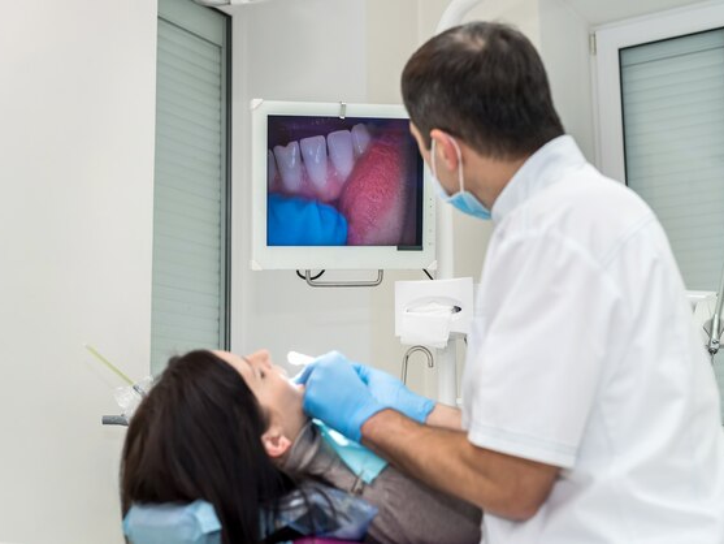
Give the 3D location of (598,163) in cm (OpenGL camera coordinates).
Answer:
(83, 38, -367)

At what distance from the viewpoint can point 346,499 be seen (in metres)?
1.46

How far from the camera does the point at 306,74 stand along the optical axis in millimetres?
3687

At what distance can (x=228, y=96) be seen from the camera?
12.6 ft

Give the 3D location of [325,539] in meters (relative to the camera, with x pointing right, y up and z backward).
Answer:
(-0.05, -0.37, -1.43)

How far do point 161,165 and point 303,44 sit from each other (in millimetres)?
683

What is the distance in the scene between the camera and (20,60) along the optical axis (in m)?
2.45

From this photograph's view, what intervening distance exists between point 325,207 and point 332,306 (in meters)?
0.82

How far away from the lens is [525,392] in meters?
1.21

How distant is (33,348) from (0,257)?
0.23 meters

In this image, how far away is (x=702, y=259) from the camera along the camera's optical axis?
3.42 meters

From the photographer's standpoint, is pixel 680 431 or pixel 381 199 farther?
pixel 381 199

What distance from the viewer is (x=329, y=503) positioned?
145 cm

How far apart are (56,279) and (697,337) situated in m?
1.66

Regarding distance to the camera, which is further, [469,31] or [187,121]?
[187,121]

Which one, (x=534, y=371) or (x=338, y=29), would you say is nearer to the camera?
(x=534, y=371)

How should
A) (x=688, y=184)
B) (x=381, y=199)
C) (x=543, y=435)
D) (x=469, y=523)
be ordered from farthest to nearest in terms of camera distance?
(x=688, y=184) > (x=381, y=199) > (x=469, y=523) > (x=543, y=435)

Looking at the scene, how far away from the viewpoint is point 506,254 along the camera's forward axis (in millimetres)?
1273

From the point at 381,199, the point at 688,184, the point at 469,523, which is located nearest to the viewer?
the point at 469,523

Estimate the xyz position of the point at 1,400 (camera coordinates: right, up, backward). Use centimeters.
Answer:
(-81, -29, -233)

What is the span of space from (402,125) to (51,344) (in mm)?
1089

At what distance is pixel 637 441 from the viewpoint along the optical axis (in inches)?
48.4

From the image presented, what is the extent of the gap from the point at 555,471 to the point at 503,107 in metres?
0.46
